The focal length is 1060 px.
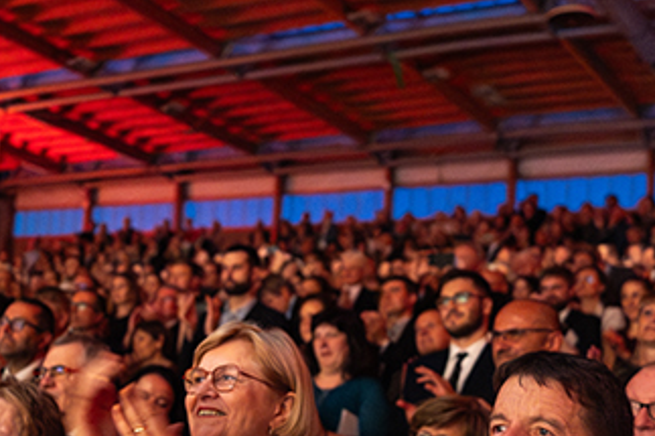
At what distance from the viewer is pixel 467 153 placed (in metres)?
17.4

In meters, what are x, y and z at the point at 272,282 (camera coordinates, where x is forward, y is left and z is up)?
(6.91, 0.36, -0.42)

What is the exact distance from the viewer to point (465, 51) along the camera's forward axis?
13.5 m

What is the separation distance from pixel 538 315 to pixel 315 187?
48.7ft

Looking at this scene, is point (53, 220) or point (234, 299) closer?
point (234, 299)

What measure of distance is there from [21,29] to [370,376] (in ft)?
31.4

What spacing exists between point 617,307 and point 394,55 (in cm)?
672

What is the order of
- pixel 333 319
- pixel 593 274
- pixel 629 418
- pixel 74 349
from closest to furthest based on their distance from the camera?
pixel 629 418 → pixel 74 349 → pixel 333 319 → pixel 593 274

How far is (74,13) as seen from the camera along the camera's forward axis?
12337 millimetres

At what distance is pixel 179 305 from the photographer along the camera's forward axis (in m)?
6.78

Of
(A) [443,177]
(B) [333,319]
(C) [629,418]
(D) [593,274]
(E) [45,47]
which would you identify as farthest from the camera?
(A) [443,177]

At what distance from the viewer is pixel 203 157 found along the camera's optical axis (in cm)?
1848

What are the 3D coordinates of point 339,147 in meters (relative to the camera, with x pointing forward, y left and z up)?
(17.59, -0.17, 1.13)

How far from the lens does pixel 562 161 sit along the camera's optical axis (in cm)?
1704

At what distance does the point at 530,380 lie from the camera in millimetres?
1549

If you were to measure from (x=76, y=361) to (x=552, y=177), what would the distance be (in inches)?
561

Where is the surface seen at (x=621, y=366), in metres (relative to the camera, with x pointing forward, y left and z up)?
(4.22, -1.12, -0.58)

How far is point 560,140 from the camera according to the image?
16576 millimetres

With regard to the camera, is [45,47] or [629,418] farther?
[45,47]

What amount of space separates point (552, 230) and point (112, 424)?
9.63 meters

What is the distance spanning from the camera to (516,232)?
37.2 feet

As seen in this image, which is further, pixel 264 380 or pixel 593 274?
pixel 593 274

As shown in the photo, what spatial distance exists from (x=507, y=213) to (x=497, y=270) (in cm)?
589
